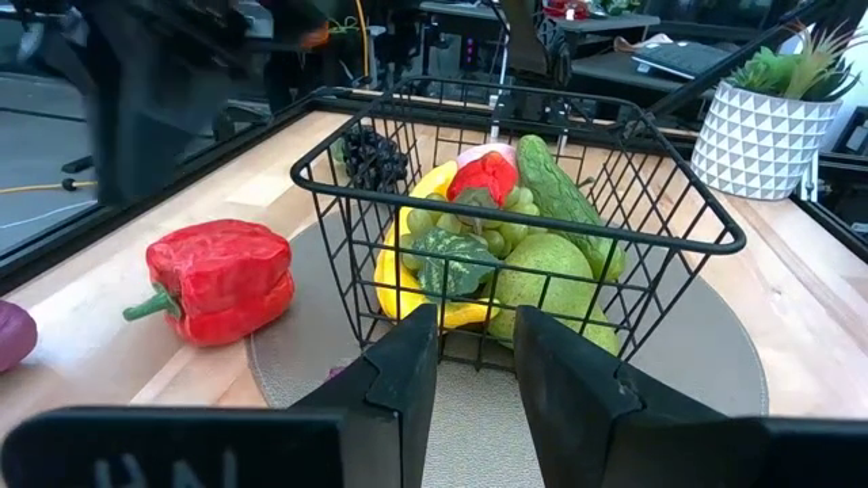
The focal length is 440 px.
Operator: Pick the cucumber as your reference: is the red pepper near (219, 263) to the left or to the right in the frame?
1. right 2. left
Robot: 2.
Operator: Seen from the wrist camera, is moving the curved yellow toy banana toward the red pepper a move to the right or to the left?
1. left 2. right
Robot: 1.
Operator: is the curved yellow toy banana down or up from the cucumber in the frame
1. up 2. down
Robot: 2.
